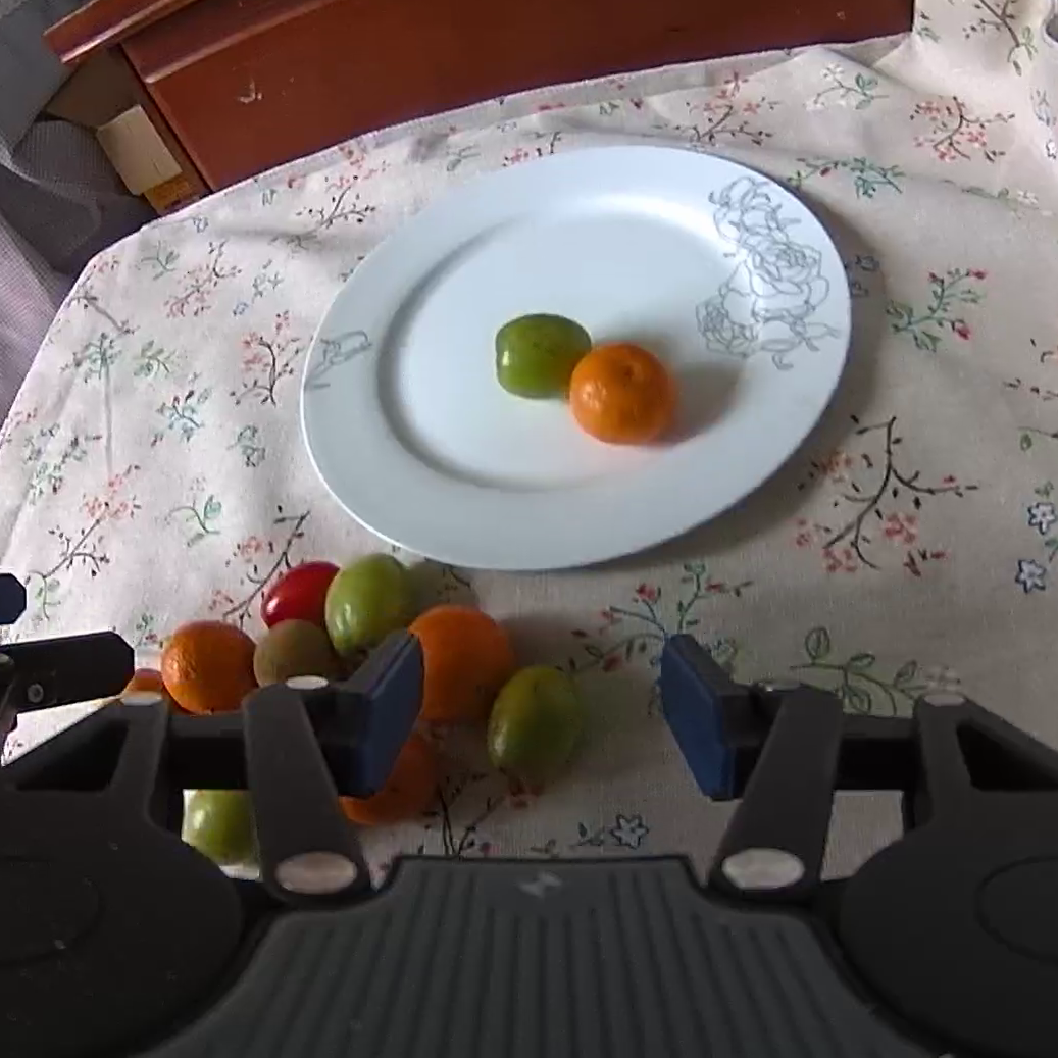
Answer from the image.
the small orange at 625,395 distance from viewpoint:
22cm
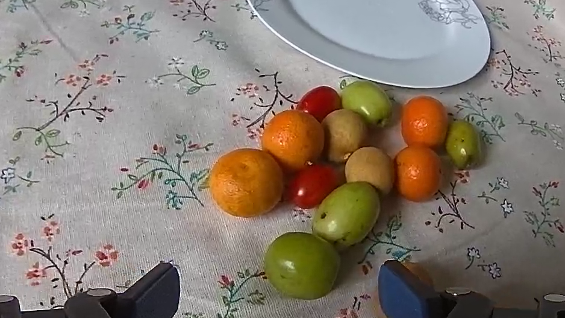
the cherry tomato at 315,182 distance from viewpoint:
22cm
